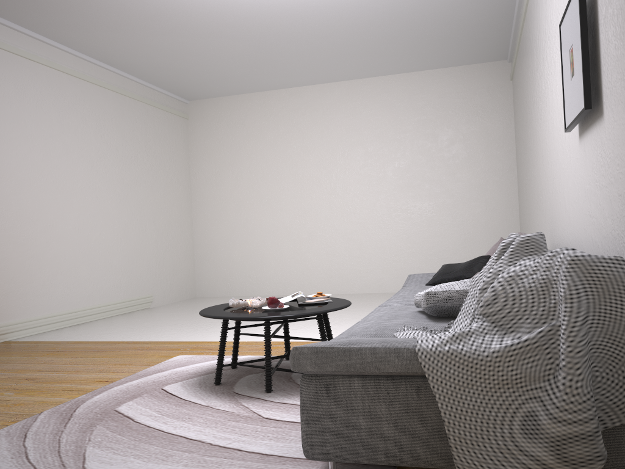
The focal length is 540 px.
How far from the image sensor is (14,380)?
3.63 m

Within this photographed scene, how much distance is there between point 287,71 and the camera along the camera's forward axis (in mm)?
7552

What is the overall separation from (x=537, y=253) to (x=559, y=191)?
2.04m

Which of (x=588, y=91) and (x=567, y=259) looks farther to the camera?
(x=588, y=91)

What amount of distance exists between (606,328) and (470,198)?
630 cm

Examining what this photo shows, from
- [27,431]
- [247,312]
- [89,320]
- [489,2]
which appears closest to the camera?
[27,431]

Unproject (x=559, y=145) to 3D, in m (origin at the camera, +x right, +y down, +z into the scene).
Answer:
(1.48, -0.59, 3.56)

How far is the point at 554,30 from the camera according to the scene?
11.5 feet

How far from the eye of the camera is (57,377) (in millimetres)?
3670

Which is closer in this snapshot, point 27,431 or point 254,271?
point 27,431

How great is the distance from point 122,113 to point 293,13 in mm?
2969

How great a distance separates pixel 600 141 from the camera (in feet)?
7.80

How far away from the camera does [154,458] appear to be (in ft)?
7.04

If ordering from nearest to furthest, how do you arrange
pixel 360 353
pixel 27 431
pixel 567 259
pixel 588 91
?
pixel 567 259 < pixel 360 353 < pixel 588 91 < pixel 27 431

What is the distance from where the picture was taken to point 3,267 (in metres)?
5.32

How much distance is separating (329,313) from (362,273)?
81.0 inches

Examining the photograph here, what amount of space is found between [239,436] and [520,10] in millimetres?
5295

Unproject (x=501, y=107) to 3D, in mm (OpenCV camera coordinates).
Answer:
(2344, -1784, 7581)

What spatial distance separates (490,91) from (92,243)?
223 inches

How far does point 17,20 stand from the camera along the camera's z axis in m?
5.46

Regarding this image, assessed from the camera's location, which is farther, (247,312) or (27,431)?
(247,312)

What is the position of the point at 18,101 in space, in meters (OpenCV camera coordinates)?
(-3.27, -1.38, 5.60)

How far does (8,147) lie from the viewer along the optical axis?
17.9ft
